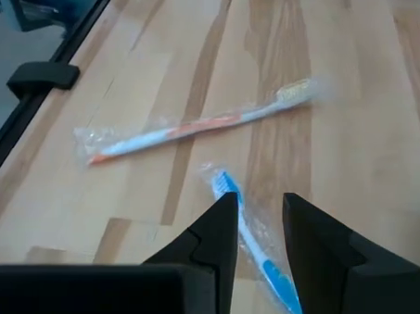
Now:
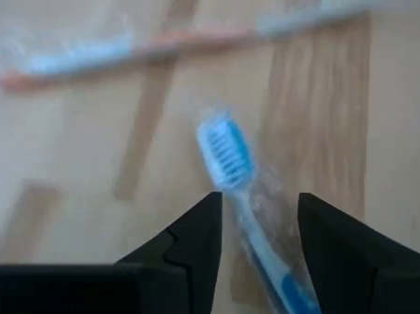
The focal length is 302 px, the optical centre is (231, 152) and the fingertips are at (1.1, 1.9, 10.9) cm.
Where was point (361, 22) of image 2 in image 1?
[305, 110]
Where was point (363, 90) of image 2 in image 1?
[308, 150]
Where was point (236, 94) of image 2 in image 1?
[231, 158]
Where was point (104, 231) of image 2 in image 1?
[157, 243]
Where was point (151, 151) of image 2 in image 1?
[182, 195]
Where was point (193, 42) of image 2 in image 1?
[203, 128]
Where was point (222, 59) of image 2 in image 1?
[221, 138]
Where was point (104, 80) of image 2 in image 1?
[151, 154]
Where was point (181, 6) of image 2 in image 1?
[194, 108]
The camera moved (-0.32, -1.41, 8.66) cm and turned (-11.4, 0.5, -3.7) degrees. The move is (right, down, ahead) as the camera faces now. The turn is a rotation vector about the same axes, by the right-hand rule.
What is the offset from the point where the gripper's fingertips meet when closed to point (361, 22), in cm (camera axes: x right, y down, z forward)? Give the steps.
Match in image 1: (305, 110)
Lens distortion: small
Without the rotation = (305, 110) rotated by (11.4, -0.5, 3.7) degrees = (310, 51)
Shift in x = 310 - 361 = -51 px
Pixels from centre = 310 - 231 = 79 px
Depth = (focal length · move right - pixels from centre · move ahead) / shift = (302 · (-0.32) - 79 · 8.66) / (-51) = (-96.64 - 684.14) / (-51) = -780.78 / (-51) = 15.3 cm
Right of the camera = (x - centre x) · depth / focal length = (361 - 231) · 15.3 / 302 = 6.6 cm
Down from the camera = (y - centre y) · depth / focal length = (22 - 152) · 15.3 / 302 = -6.6 cm
From the fingertips = (right, down, depth) - fingertips = (6.6, -6.6, 15.3) - (1.1, 1.9, 10.9) = (5.5, -8.5, 4.4) cm
Would closing now pinch that exact spot? no
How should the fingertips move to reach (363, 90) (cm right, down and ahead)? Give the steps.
Match in image 1: (308, 150)
Lens distortion: small
Without the rotation = (308, 150) rotated by (11.4, -0.5, 3.7) degrees = (309, 94)
Shift in x = 309 - 363 = -54 px
Pixels from centre = 309 - 231 = 78 px
Depth = (focal length · move right - pixels from centre · move ahead) / shift = (302 · (-0.32) - 78 · 8.66) / (-54) = (-96.64 - 675.48) / (-54) = -772.12 / (-54) = 14.3 cm
Right of the camera = (x - centre x) · depth / focal length = (363 - 231) · 14.3 / 302 = 6.3 cm
Down from the camera = (y - centre y) · depth / focal length = (90 - 152) · 14.3 / 302 = -2.9 cm
From the fingertips = (right, down, depth) - fingertips = (6.3, -2.9, 14.3) - (1.1, 1.9, 10.9) = (5.2, -4.8, 3.4) cm
Would closing now pinch that exact spot? no
